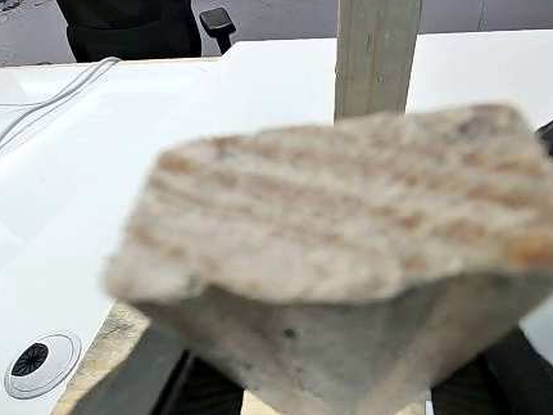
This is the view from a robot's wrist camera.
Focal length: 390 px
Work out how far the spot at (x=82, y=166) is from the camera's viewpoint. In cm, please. About 46.6 cm from the camera.
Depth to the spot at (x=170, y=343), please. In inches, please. I'd estimate 2.6 in.
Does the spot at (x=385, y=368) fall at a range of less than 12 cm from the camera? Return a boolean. True
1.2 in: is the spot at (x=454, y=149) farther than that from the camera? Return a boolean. True
